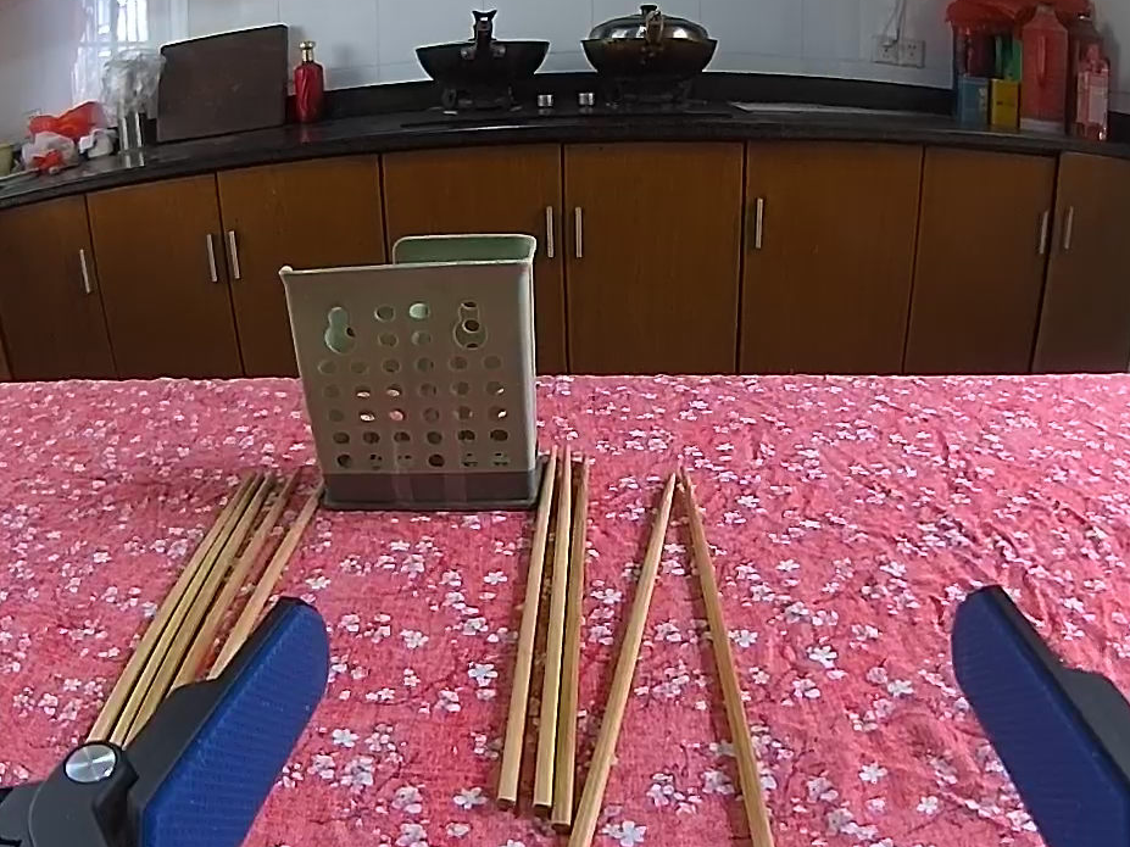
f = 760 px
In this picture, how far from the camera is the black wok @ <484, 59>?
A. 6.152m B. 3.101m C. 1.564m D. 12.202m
C. 1.564m
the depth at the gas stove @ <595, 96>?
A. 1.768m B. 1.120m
A. 1.768m
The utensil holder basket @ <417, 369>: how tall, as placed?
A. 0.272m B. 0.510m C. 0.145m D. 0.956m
C. 0.145m
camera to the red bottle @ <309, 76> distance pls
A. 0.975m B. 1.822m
B. 1.822m
